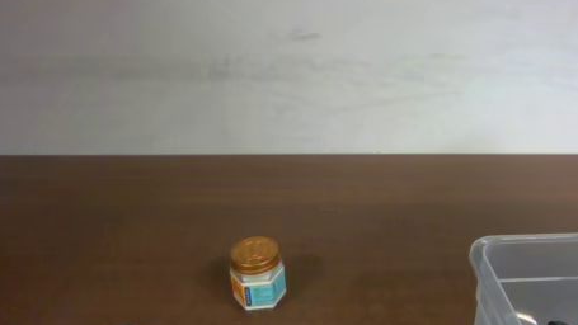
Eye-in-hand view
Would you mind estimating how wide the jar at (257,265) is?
4.2 cm
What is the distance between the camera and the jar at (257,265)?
32.4 cm
